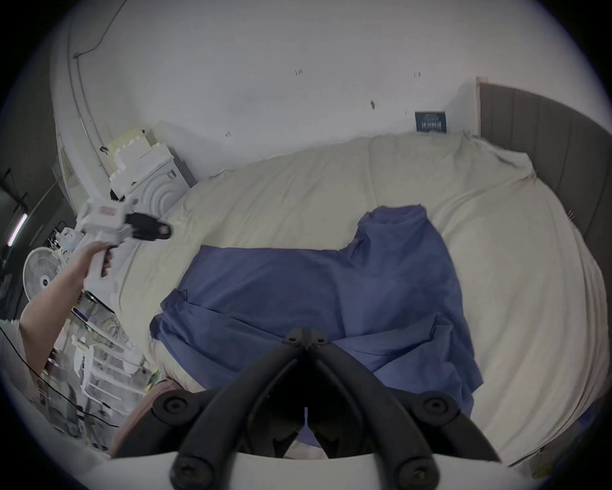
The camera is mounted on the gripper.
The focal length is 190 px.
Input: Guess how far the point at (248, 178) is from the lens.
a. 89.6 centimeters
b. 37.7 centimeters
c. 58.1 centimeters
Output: a.
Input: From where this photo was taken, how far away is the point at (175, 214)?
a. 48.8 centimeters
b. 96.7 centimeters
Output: b.
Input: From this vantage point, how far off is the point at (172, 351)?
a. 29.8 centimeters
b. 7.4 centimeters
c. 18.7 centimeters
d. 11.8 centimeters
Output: a.
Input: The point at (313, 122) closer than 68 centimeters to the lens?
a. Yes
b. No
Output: b.
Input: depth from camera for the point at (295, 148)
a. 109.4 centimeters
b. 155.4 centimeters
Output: a.
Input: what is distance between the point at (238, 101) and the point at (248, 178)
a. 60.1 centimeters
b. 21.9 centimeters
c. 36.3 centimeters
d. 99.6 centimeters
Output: a.
